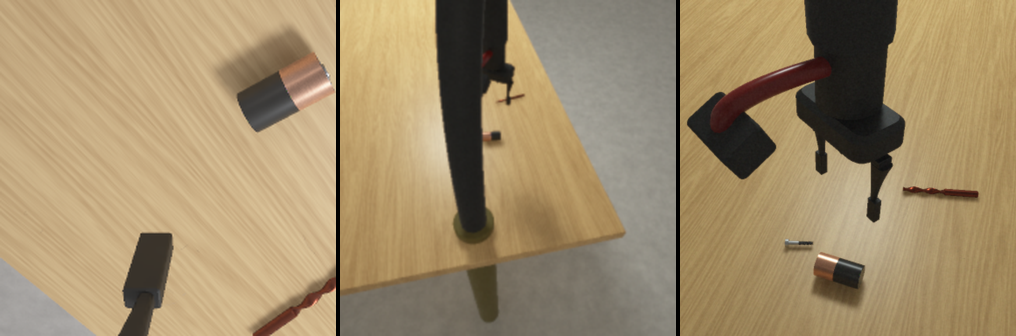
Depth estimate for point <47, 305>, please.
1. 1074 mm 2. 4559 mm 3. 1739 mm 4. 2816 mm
3. 1739 mm
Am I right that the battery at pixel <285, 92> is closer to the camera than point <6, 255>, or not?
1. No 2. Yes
2. Yes
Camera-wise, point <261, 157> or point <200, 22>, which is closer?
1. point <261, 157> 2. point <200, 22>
2. point <200, 22>
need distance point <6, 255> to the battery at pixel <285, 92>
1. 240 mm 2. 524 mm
1. 240 mm
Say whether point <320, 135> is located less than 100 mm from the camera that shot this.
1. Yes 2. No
2. No
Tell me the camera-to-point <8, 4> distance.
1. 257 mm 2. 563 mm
1. 257 mm
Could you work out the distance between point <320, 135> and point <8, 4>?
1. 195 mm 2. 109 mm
1. 195 mm
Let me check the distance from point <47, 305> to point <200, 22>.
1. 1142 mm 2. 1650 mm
2. 1650 mm
